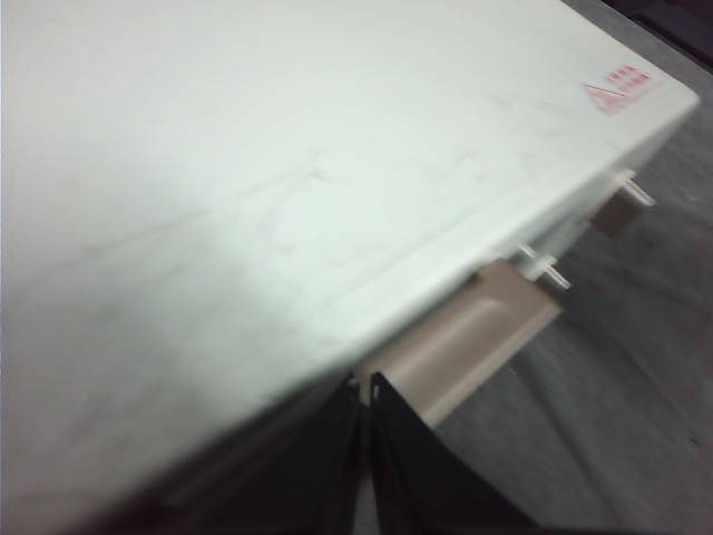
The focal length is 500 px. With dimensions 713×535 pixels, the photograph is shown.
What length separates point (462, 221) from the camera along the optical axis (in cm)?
15.6

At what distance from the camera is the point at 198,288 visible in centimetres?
12.3

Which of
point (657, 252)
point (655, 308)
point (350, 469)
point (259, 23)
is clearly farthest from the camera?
point (657, 252)

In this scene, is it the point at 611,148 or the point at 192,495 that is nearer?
the point at 192,495

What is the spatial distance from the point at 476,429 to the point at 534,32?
0.791 feet

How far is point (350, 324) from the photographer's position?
5.00 inches

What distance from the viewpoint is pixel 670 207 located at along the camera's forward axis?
0.524m

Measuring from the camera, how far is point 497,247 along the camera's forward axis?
0.161 metres

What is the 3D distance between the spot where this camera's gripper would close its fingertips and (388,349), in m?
0.011

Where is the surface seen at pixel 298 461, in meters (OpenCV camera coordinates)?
(-0.011, 0.031, 0.080)

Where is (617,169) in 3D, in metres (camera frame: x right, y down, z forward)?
(0.109, -0.042, 0.219)

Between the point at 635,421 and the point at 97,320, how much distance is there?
37.5 centimetres

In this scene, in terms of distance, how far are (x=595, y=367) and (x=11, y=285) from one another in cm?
38.2

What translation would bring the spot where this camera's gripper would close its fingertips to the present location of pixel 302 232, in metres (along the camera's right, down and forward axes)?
(-0.017, -0.037, 0.007)

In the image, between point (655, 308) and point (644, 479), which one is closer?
point (644, 479)

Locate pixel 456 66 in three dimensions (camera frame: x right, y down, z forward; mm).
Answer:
(36, -80, 201)

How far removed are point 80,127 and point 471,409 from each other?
29.0 centimetres

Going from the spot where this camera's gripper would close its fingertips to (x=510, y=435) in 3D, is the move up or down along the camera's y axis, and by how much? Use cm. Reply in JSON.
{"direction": "down", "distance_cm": 8.6}

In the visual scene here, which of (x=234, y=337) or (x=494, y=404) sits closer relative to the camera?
(x=234, y=337)

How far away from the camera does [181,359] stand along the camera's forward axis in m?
0.113

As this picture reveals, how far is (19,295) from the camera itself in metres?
0.113

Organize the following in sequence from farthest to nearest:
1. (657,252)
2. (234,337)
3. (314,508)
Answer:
(657,252) > (234,337) > (314,508)

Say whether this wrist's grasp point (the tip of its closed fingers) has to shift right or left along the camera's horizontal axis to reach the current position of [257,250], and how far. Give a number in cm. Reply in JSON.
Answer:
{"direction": "left", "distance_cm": 2.8}

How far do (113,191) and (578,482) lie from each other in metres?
0.329

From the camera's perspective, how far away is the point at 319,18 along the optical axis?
7.78 inches

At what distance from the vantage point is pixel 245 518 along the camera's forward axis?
0.067 m

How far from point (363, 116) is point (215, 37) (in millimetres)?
60
